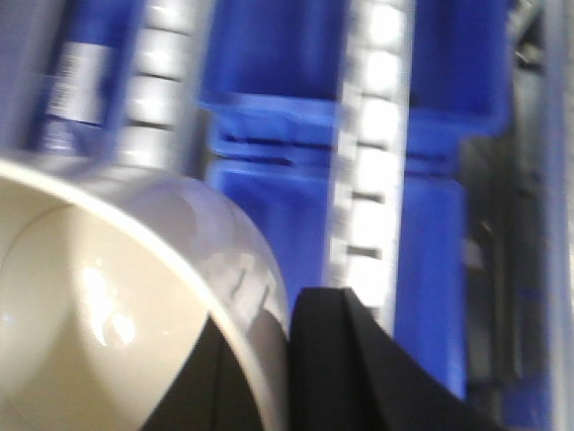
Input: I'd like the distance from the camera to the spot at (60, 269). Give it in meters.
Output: about 0.156 m
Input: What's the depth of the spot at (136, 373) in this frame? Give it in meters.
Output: about 0.157 m
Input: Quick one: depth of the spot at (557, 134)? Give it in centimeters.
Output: about 33.8 cm
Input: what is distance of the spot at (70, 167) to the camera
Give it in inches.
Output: about 3.6 in
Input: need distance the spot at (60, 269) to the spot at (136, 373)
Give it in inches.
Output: about 1.6 in
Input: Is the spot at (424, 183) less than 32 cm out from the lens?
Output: no
